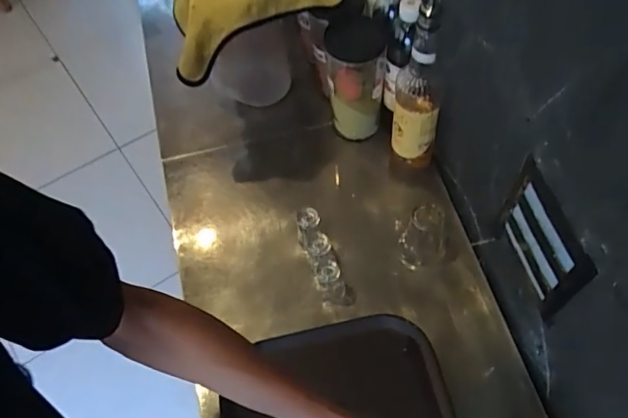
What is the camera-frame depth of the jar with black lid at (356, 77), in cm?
78.4
